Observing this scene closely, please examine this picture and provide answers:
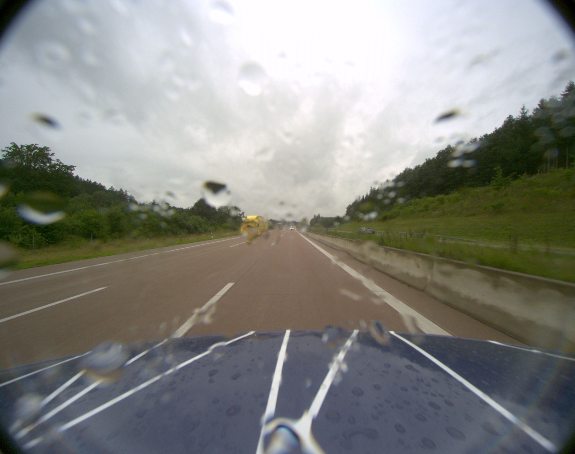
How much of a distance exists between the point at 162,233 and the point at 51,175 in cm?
3310

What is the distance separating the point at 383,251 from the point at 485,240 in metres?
28.9

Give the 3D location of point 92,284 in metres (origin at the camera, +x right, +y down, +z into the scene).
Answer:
(-6.46, 1.81, 6.66)

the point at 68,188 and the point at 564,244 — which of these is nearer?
the point at 564,244

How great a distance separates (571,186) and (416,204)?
39.6 m

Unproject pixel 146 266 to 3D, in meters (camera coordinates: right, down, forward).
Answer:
(-6.65, 1.76, 9.46)

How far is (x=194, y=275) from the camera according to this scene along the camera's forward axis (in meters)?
7.37

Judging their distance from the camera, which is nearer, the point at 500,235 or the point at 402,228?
the point at 500,235

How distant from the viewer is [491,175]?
52.4 metres

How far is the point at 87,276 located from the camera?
7.72m

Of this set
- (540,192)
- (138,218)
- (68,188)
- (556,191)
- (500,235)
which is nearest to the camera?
(500,235)

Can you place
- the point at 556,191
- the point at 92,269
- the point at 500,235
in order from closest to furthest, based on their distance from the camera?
the point at 92,269 < the point at 500,235 < the point at 556,191

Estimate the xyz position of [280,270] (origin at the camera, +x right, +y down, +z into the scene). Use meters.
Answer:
(-0.31, 1.60, 7.80)

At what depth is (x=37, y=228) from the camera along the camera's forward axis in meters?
21.7

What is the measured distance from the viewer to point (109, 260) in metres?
11.8

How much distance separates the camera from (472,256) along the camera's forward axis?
4.96 metres

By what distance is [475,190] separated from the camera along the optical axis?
4450cm

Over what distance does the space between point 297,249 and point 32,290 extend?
1189 cm

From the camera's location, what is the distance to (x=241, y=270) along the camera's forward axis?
321 inches

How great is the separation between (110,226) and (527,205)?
5887 centimetres

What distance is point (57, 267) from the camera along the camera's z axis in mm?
9956

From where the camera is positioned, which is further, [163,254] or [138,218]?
[138,218]

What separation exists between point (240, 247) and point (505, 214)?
128ft
